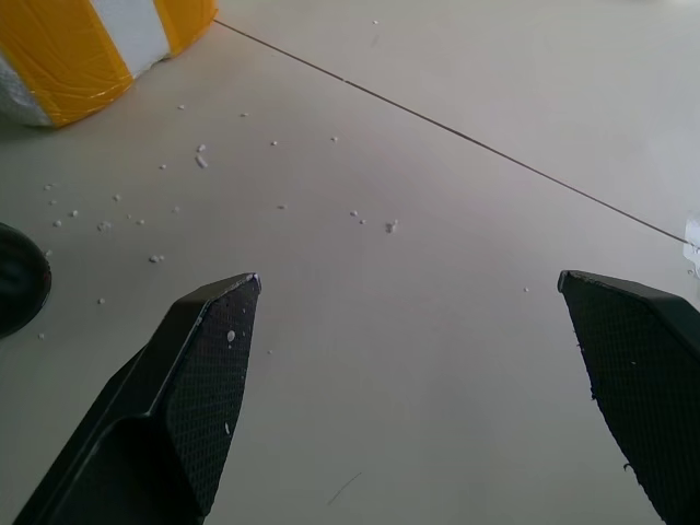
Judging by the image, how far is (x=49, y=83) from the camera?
238mm

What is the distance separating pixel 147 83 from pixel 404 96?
0.172 m

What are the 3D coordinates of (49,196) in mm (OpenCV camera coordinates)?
(-165, -37, 238)

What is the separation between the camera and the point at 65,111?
0.834 feet

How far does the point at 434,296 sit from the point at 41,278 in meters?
0.194

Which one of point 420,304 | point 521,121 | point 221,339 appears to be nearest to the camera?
point 221,339

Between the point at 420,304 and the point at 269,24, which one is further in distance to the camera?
the point at 269,24

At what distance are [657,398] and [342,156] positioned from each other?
218 millimetres

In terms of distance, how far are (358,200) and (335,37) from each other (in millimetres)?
141

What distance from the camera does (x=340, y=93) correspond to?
0.285 meters

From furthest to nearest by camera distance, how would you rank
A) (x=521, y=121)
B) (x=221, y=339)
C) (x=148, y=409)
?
(x=521, y=121) → (x=221, y=339) → (x=148, y=409)

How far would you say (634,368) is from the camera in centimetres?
7.4

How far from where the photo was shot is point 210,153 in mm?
257

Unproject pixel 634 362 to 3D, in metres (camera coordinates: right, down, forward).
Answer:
(0.050, 0.017, 0.074)

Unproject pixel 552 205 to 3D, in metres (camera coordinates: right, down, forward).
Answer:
(0.122, -0.034, 0.253)

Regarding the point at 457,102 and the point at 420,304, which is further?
the point at 457,102

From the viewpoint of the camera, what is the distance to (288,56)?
299 millimetres

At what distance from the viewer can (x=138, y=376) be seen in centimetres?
6.2

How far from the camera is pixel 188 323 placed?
0.071m

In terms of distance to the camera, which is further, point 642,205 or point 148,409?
point 642,205

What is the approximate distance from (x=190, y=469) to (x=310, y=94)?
26.3 cm

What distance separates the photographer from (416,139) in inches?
10.67

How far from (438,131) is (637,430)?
0.756 ft
